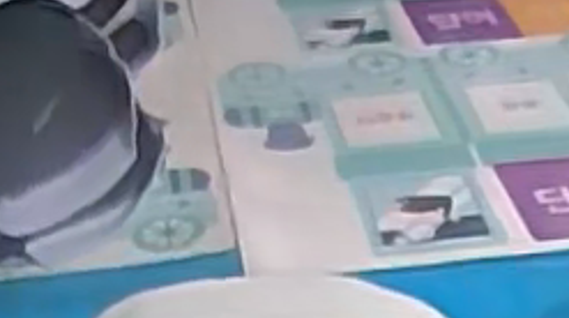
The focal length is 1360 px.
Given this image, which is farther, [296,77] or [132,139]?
[296,77]

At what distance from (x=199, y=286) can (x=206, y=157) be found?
0.641 feet

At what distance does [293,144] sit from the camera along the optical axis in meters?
0.881

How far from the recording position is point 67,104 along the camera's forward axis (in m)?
0.801

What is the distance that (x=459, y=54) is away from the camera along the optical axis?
0.970 m

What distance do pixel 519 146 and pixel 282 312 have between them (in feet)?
0.856

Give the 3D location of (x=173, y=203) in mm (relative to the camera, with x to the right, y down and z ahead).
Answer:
(-66, 27, 815)

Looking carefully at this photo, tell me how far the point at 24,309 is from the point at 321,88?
30.6 centimetres

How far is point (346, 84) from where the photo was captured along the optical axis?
0.944m

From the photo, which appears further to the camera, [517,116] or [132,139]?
[517,116]

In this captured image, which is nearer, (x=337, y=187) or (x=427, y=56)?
(x=337, y=187)

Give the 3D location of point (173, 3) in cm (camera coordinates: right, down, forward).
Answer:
(-8.6, -12.1, 105.2)

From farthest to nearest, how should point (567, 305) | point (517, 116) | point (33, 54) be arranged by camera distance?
point (517, 116), point (33, 54), point (567, 305)

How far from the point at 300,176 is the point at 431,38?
23.1cm

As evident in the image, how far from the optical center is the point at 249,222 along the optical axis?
81.6 centimetres

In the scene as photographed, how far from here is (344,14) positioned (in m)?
1.034

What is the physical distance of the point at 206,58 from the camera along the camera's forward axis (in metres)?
0.990

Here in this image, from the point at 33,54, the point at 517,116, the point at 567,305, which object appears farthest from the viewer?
the point at 517,116

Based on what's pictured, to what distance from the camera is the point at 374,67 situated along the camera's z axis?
3.143 feet

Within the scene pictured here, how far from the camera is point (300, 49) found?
0.989 metres

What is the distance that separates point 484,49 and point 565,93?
7.7 cm

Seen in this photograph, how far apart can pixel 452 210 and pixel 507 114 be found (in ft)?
0.439

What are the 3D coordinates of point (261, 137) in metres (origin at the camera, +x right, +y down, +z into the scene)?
(-0.015, -0.014, 0.888)
